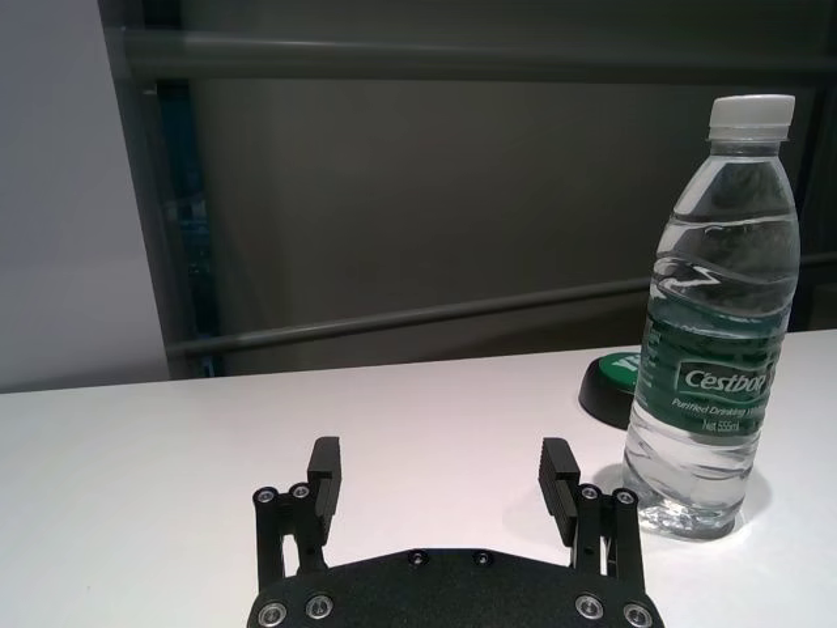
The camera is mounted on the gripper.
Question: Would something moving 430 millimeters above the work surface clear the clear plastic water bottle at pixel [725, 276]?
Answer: yes

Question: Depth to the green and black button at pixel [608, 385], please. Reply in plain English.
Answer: The green and black button at pixel [608, 385] is at a depth of 394 millimeters.

